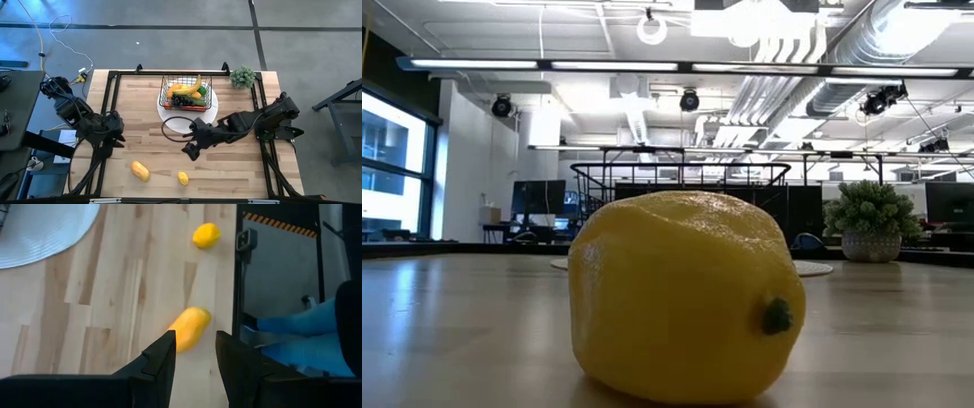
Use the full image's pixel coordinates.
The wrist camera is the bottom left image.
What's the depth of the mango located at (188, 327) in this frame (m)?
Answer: 0.345 m
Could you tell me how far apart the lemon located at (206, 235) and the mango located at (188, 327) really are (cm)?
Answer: 20.8 cm
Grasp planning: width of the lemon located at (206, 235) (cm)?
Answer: 6.2 cm
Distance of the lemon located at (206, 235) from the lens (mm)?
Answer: 401 mm
